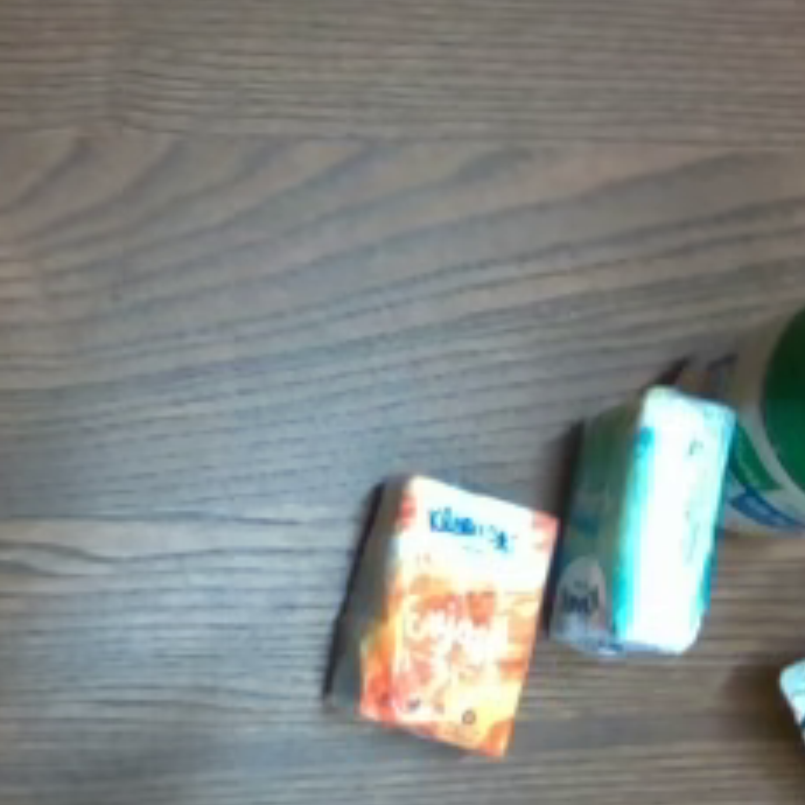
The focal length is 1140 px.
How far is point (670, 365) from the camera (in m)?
0.384
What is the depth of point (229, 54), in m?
0.368
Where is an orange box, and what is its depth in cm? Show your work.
Position in the image: (449, 589)
Edge pixels: (410, 728), (480, 497)
Size in the image = sqrt((480 - 410)^2 + (728 - 497)^2) = 241 px
Physical size: about 7.2 cm
Distance from the camera = focal length * physical size / size in the image = 1140 * 7.2 / 241 = 34.1 cm
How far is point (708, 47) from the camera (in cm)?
39.4
